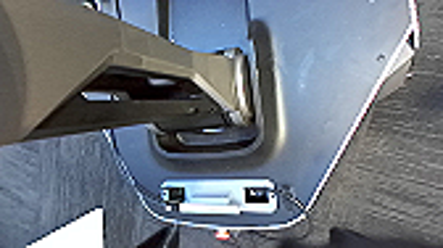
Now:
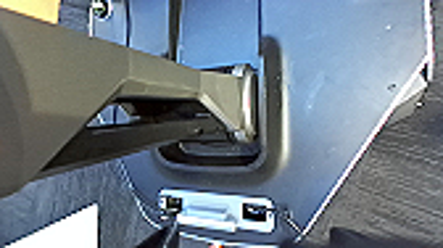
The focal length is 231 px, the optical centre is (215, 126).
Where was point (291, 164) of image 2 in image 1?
[288, 142]
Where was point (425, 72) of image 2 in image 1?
[412, 40]
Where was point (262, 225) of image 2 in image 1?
[265, 206]
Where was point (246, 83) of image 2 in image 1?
[238, 64]
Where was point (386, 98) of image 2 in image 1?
[376, 69]
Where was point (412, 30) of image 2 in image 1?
[395, 1]
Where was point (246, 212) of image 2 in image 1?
[249, 196]
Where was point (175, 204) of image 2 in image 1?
[178, 194]
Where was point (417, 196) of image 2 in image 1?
[417, 170]
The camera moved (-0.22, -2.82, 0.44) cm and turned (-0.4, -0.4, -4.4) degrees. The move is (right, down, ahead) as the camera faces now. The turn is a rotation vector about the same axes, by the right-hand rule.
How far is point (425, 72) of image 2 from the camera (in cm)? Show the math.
Same point in image 1: (412, 40)
Lens distortion: small
Corrected for the turn = (412, 40) rotated by (0.4, 0.4, 4.4) degrees = (421, 53)
Disparity in y = 53 − 72 = -19 px
Pixels from centre = 53 − 126 = -73 px
Depth = (focal length × move down − pixels from centre × move ahead) ÷ disparity = (231 × (-2.82) − (-73) × 0.44) ÷ (-19) = (-651.42 − (-32.12)) ÷ (-19) = -619.3 ÷ (-19) = 32.6 cm
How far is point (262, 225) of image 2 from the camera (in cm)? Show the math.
Same point in image 1: (265, 206)
Lens distortion: small
Corrected for the turn = (265, 206) rotated by (0.4, 0.4, 4.4) degrees = (260, 208)
Disparity in y = 208 − 225 = -17 px
Pixels from centre = 208 − 126 = 82 px
Depth = (focal length × move down − pixels from centre × move ahead) ÷ disparity = (231 × (-2.82) − 82 × 0.44) ÷ (-17) = (-651.42 − 36.08) ÷ (-17) = -687.5 ÷ (-17) = 40.4 cm
